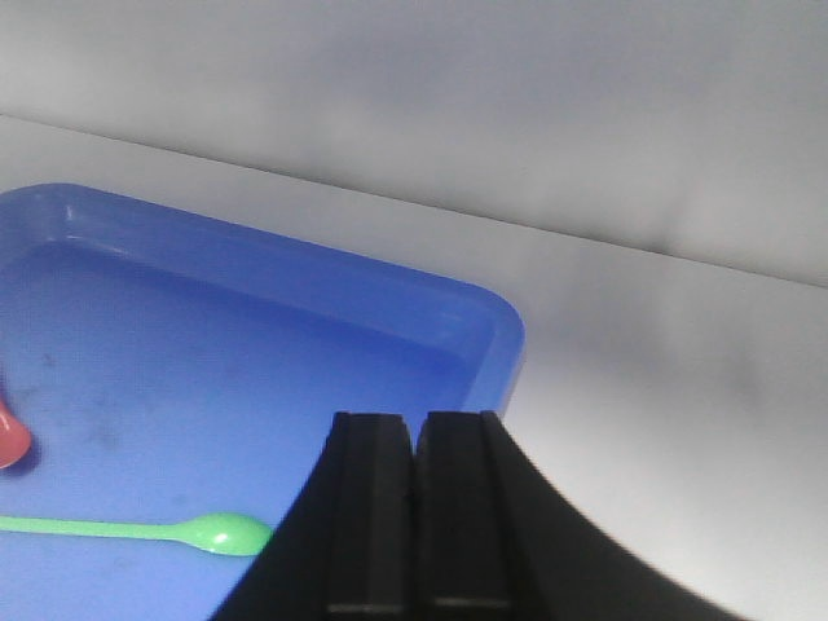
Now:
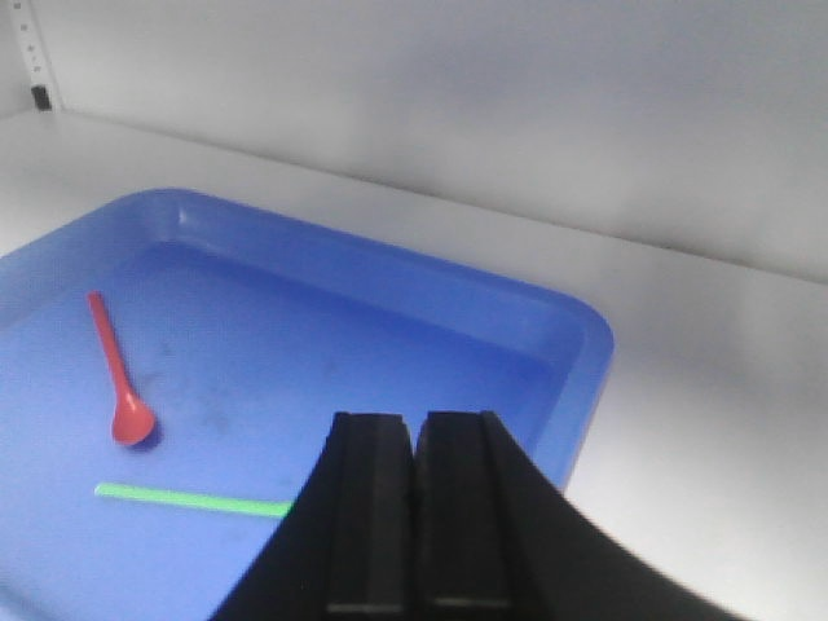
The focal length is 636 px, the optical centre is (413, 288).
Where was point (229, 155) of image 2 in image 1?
[128, 149]
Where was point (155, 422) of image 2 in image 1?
[32, 442]
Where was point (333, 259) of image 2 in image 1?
[237, 257]
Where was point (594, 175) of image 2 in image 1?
[508, 165]
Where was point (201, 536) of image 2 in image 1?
[82, 566]
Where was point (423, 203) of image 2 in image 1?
[337, 197]
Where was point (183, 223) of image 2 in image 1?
[71, 222]
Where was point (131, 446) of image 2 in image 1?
[4, 470]
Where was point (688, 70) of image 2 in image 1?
[595, 58]
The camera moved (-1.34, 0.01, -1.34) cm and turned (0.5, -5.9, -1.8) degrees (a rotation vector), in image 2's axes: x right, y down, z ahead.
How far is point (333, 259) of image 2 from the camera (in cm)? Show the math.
Match in image 1: (237, 257)
Lens distortion: small
With the camera's turn undone = (237, 257) rotated by (-0.5, 5.9, 1.8) degrees = (307, 259)
Shift in x = 307 − 333 = -26 px
Pixels from centre = 307 − 413 = -106 px
Depth = (focal length × move right − pixels from centre × move ahead) ÷ shift = (636 × (-1.34) − (-106) × (-1.34)) ÷ (-26) = (-852.24 − 142.04) ÷ (-26) = -994.28 ÷ (-26) = 38.2 cm
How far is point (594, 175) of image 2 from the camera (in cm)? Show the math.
Match in image 1: (508, 165)
Lens distortion: small
With the camera's turn undone = (508, 165) rotated by (-0.5, 5.9, 1.8) degrees = (580, 172)
Shift in x = 580 − 594 = -14 px
Pixels from centre = 580 − 413 = 167 px
Depth = (focal length × move right − pixels from centre × move ahead) ÷ shift = (636 × (-1.34) − 167 × (-1.34)) ÷ (-14) = (-852.24 − (-223.78)) ÷ (-14) = -628.46 ÷ (-14) = 44.9 cm
